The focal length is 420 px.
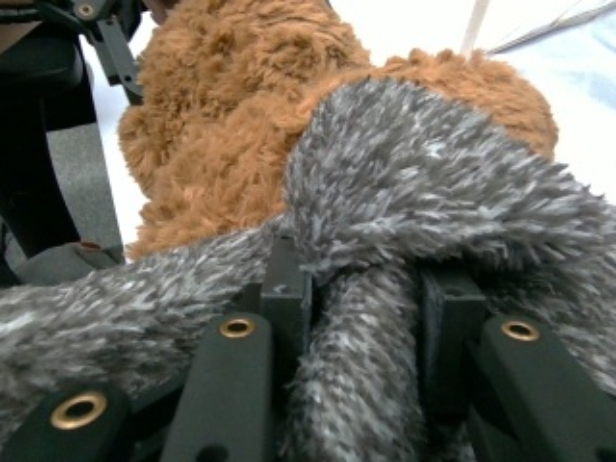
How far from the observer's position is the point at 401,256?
0.081 metres

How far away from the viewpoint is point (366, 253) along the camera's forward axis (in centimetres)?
8.0

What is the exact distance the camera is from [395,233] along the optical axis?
3.09 inches

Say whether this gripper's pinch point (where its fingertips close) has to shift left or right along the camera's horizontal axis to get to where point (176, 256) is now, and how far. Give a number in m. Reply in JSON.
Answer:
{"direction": "left", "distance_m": 0.043}

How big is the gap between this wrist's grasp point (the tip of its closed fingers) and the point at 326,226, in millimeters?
29

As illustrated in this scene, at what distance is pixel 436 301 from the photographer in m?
0.073

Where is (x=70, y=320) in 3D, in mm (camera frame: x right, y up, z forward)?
(-49, -18, 85)

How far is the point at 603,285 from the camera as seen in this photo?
0.084 m

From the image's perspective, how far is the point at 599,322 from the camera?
0.083 metres

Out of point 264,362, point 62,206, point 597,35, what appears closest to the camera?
point 264,362

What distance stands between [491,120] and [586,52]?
355 millimetres

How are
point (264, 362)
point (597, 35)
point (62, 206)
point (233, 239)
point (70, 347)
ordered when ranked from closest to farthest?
1. point (264, 362)
2. point (70, 347)
3. point (233, 239)
4. point (597, 35)
5. point (62, 206)

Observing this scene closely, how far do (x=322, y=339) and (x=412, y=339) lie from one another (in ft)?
0.055

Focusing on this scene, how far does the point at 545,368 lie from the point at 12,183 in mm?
529

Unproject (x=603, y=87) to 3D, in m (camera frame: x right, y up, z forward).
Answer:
(0.230, 0.112, 0.322)

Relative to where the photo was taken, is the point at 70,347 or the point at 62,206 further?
the point at 62,206

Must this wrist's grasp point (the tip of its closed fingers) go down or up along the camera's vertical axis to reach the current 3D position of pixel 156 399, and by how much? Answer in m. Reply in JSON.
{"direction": "down", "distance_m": 0.020}

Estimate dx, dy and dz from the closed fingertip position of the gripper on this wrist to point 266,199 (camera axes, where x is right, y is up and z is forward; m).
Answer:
(-0.024, 0.018, 0.033)

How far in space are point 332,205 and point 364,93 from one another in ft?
0.099

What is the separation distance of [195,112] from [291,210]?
0.353 feet

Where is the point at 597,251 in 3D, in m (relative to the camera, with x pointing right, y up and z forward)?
(0.058, -0.004, 0.083)

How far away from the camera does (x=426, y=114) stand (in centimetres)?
9.1

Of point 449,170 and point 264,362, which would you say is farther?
point 449,170

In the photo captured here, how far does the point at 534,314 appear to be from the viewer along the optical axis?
85 mm

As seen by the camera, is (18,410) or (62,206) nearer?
(18,410)

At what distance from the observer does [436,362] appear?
73 mm

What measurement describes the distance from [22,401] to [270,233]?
2.40 inches
